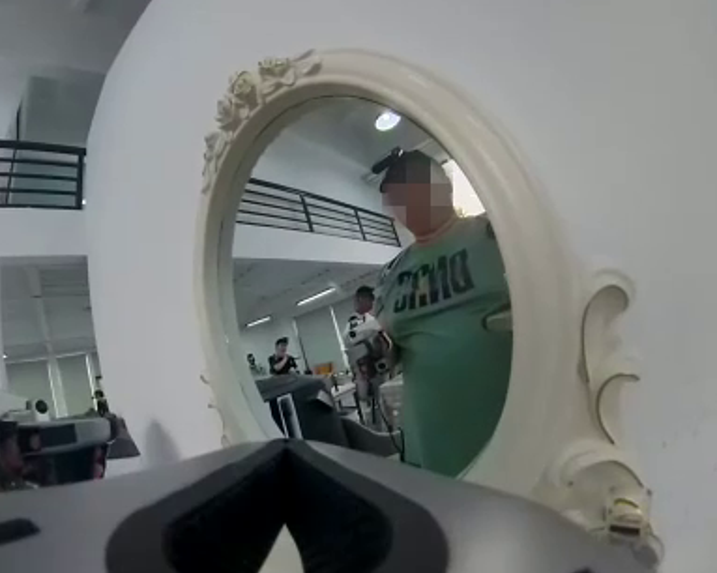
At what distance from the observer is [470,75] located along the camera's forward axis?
22.6 centimetres

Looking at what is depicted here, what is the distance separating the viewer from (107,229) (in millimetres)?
1112

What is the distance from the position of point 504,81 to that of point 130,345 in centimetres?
135.4

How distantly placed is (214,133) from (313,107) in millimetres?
191

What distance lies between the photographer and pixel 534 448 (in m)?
0.198

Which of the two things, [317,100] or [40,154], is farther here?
[40,154]

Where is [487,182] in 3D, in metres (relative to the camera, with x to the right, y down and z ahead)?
(0.105, -0.082, 0.222)

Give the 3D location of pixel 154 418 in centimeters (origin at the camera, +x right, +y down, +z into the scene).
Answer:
(-73.6, 49.7, 80.2)

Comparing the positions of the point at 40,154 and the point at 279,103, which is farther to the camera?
the point at 40,154

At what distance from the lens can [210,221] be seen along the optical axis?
1.509 feet

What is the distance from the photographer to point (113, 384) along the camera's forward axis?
127.1cm

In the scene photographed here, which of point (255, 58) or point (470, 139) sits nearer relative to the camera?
point (470, 139)

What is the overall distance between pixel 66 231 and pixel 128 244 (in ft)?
5.974

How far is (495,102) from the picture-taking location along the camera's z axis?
217mm

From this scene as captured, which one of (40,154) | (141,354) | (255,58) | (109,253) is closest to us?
(255,58)

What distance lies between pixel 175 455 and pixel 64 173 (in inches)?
123.58

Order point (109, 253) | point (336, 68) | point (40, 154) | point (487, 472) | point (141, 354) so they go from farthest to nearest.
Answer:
point (40, 154), point (109, 253), point (141, 354), point (336, 68), point (487, 472)

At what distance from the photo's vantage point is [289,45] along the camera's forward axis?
0.334m

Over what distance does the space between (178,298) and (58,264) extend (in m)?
2.474

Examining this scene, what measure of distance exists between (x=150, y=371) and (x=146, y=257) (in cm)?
40.1

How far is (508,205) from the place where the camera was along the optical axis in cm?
21.4

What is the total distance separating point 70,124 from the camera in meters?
2.127

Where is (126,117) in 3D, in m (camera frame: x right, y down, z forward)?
(-1.016, -0.826, 0.920)
